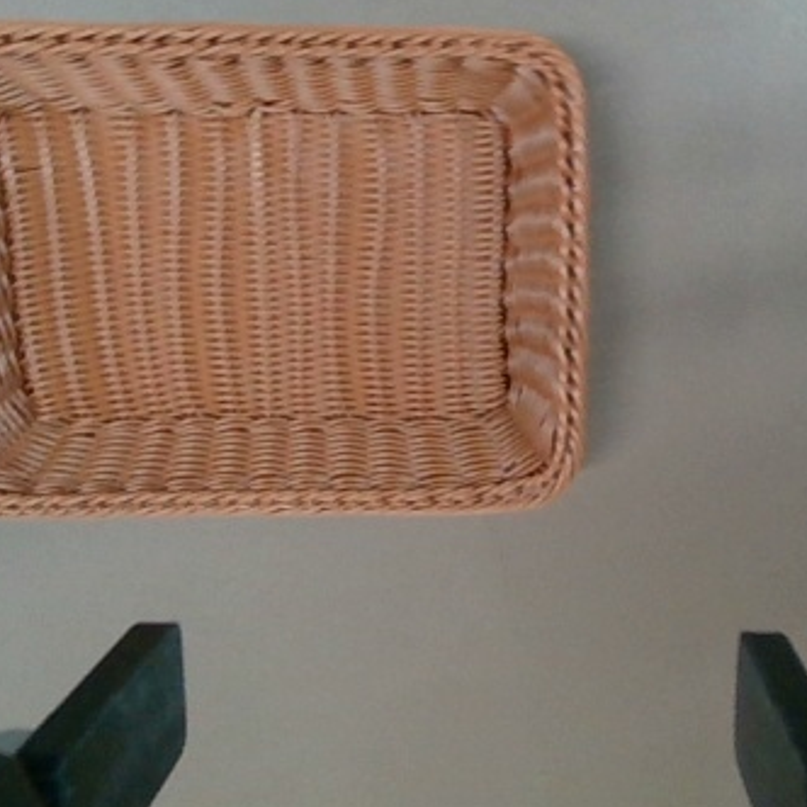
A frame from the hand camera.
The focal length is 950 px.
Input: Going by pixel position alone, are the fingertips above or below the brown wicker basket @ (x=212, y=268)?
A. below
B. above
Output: A. below
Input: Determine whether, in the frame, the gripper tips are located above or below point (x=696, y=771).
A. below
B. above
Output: B. above
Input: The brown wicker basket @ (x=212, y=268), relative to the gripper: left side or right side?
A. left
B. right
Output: A. left
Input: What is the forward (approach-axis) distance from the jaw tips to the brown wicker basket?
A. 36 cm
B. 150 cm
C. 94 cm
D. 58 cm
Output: A. 36 cm
